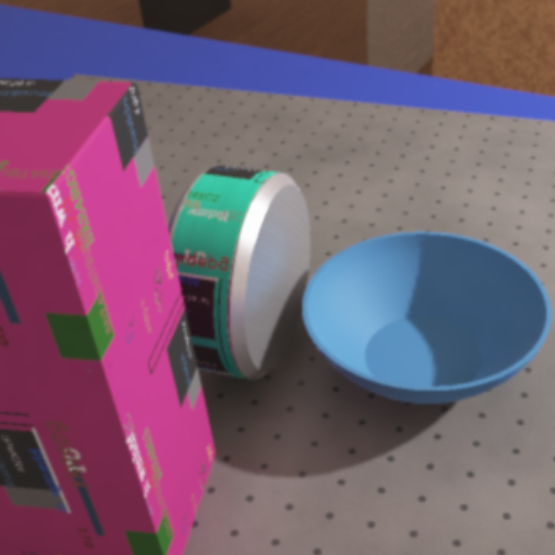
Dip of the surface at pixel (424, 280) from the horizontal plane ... 48 deg
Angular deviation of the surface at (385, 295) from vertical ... 45 deg
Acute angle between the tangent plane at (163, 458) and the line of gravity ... 0 deg
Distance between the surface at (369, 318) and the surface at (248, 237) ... 8.9 centimetres
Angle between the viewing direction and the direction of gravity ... 53 deg
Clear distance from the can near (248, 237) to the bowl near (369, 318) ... 0.7 centimetres
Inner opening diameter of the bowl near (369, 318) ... 9.8 centimetres
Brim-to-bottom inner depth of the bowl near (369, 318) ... 3.0 centimetres
